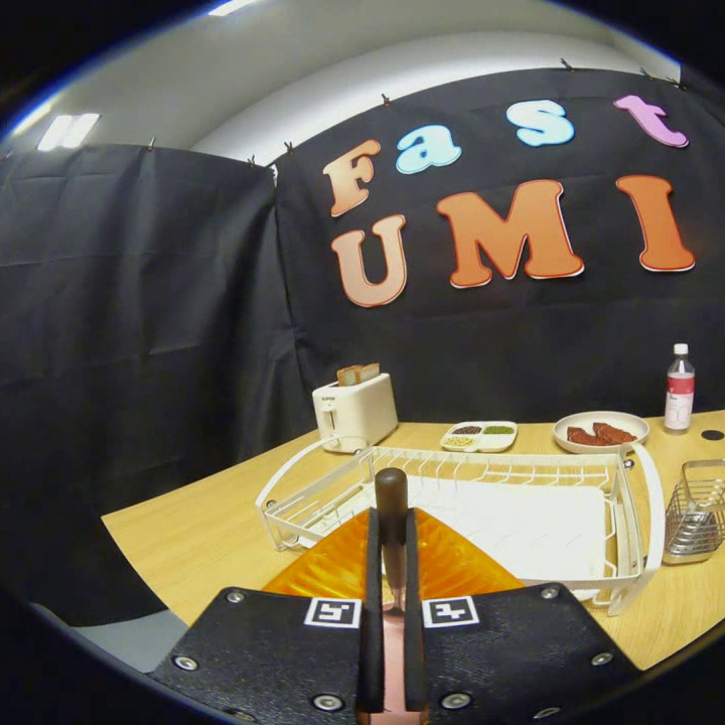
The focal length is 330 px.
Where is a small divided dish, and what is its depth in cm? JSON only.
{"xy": [478, 436], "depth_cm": 64.9}
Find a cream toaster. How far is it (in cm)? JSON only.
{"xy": [354, 411], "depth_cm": 64.2}
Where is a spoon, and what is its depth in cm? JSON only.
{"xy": [391, 490], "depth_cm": 12.7}
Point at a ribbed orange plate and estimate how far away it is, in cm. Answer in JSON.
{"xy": [325, 577], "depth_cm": 8.5}
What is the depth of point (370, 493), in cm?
46.7
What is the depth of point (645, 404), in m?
0.600
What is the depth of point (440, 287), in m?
0.843
